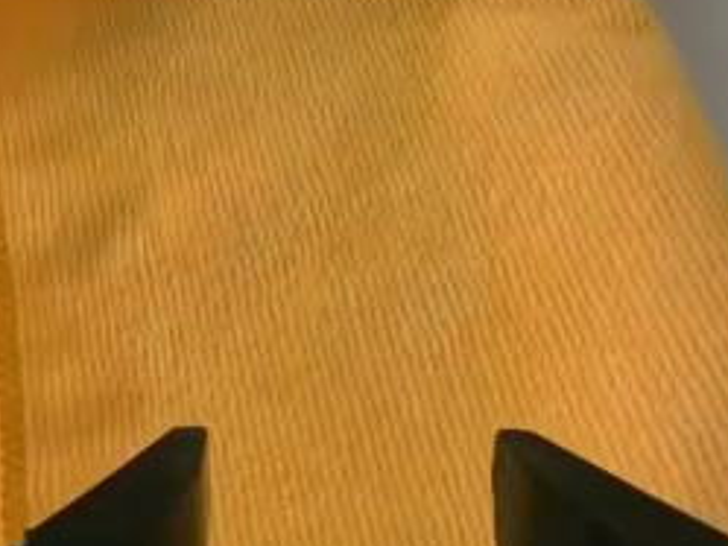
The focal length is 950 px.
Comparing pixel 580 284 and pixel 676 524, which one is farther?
pixel 580 284

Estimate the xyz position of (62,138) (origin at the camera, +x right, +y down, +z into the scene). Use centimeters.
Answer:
(-6.4, -2.8, 19.4)

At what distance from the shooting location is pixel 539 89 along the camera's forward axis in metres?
0.19

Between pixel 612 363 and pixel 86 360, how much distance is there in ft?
0.30

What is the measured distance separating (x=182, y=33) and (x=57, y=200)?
0.05m

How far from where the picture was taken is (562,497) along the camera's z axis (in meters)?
0.09

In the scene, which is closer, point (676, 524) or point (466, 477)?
point (676, 524)

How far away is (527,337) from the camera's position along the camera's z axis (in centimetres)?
16.6

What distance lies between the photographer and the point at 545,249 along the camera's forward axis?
6.75 inches

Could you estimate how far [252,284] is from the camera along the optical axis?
17.8 cm

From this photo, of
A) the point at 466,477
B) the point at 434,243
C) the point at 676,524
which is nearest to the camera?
the point at 676,524

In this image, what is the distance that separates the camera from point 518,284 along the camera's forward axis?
170 millimetres

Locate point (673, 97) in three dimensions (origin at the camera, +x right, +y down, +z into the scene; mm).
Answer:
(56, -32, 181)

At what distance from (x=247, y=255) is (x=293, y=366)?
2.5 centimetres

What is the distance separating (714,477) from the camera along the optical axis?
0.479 ft

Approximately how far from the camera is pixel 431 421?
163mm

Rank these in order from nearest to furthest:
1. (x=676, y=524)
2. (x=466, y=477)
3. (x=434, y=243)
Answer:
1. (x=676, y=524)
2. (x=466, y=477)
3. (x=434, y=243)

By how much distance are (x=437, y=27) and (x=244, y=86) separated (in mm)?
42

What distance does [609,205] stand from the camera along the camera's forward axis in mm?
171

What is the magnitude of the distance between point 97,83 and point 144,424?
0.08m

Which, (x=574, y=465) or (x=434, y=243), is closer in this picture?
(x=574, y=465)

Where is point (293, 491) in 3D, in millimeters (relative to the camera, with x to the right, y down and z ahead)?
(-12, 37, 159)

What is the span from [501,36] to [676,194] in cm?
4.9
